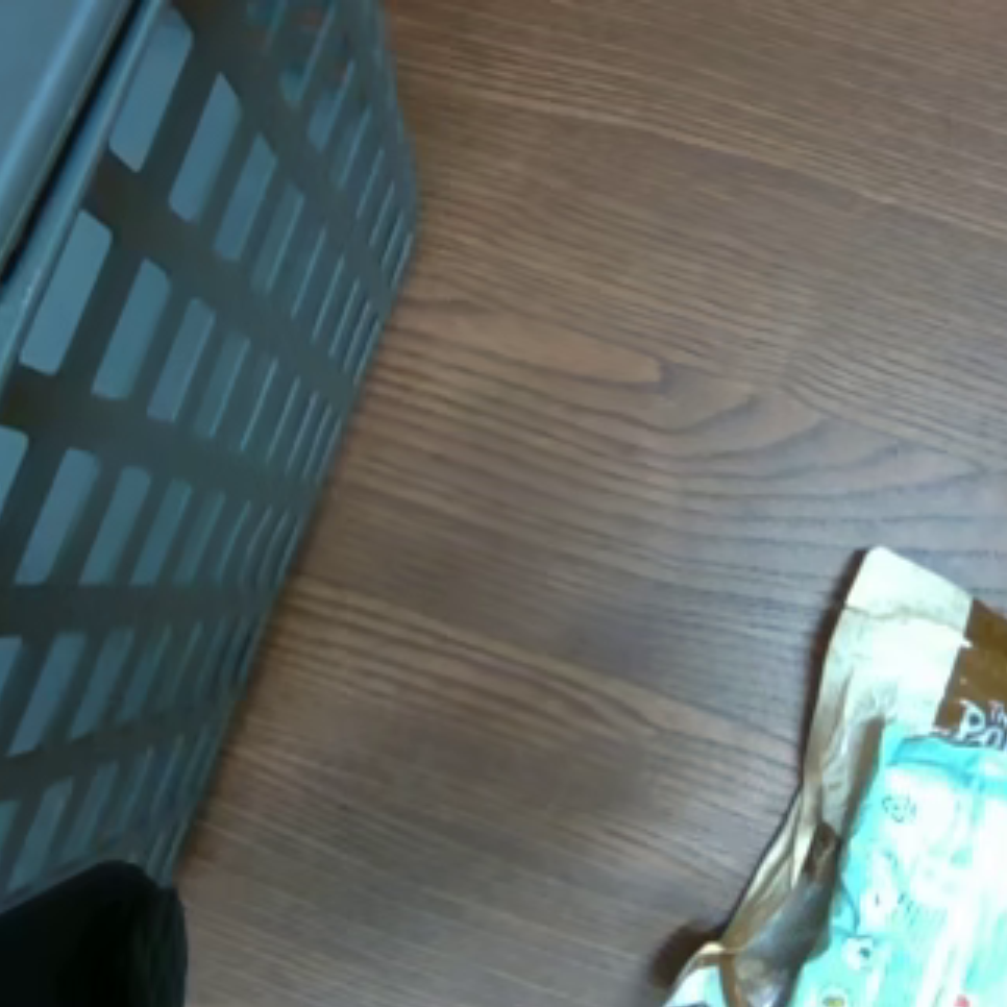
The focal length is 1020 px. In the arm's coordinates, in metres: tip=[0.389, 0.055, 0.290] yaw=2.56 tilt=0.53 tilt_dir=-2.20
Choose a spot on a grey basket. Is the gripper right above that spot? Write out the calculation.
Grey basket: at (17, 311)
Spot straight below the gripper: (624, 711)
Error right in the image ~ -0.087 m
Error up in the image ~ 0.072 m
Image right, in the arm's axes = (cos(yaw), sin(yaw)) = (cos(2.56), sin(2.56)) = (-0.836, 0.549)
Image up, in the arm's axes = (-sin(yaw), cos(yaw)) = (-0.549, -0.836)
Move = error right * image right + error up * image up = -0.087 * (-0.836, 0.549) + 0.072 * (-0.549, -0.836) = (0.033, -0.108) m
Goal = tip + move = (0.389, 0.055) + (0.033, -0.108) = (0.422, -0.053) m
Length of the move = sqrt(0.033**2 + (-0.108)**2) = 0.113 m
Lined up (within 0.02 m)? 0.113 >= 0.02, so no
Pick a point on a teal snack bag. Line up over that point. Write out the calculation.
Teal snack bag: at (1005, 767)
Spot straight below the gripper: (624, 711)
Error right in the image ~ 0.131 m
Error up in the image ~ -0.016 m
Image right, in the arm's axes = (cos(yaw), sin(yaw)) = (cos(2.56), sin(2.56)) = (-0.836, 0.549)
Image up, in the arm's axes = (-sin(yaw), cos(yaw)) = (-0.549, -0.836)
Move = error right * image right + error up * image up = 0.131 * (-0.836, 0.549) + (-0.016) * (-0.549, -0.836) = (-0.101, 0.085) m
Goal = tip + move = (0.389, 0.055) + (-0.101, 0.085) = (0.288, 0.140) m
Length of the move = sqrt((-0.101)**2 + 0.085**2) = 0.132 m
Lined up already (within 0.02 m)? 0.132 >= 0.02, so no
